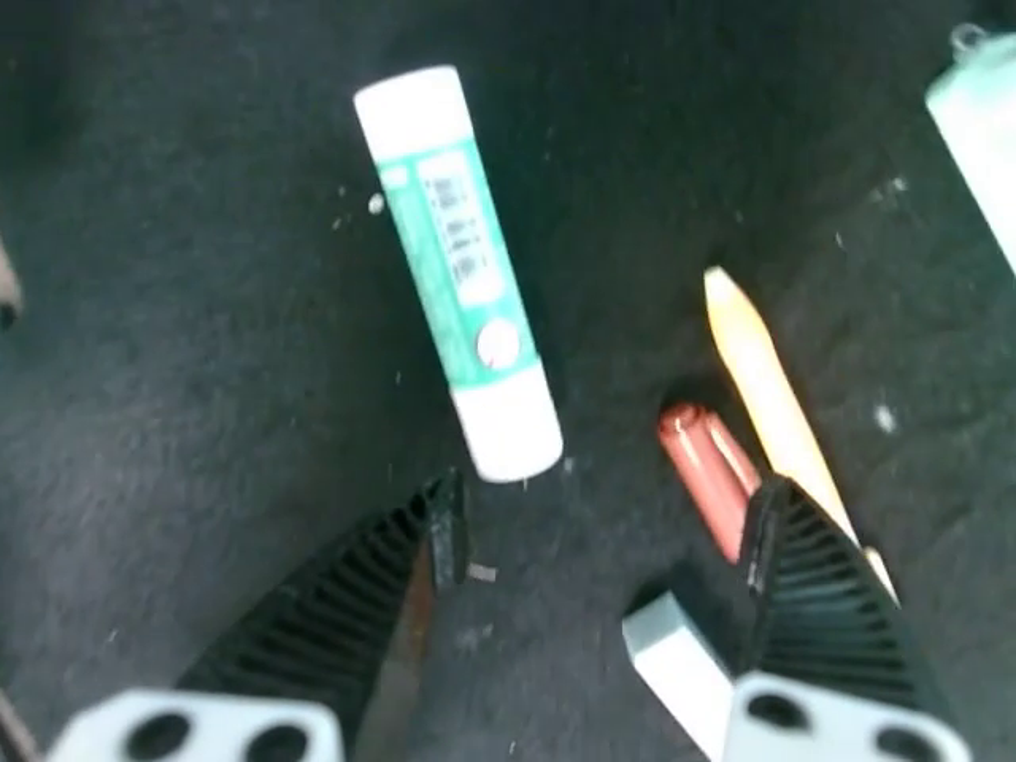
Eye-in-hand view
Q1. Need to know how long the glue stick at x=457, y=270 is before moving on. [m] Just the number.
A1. 0.087

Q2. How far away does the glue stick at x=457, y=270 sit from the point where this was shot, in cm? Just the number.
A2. 14.6

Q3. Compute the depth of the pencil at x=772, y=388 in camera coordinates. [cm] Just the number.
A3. 16.4

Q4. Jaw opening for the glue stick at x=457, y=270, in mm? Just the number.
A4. 21

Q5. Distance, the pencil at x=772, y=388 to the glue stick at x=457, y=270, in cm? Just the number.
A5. 7.7

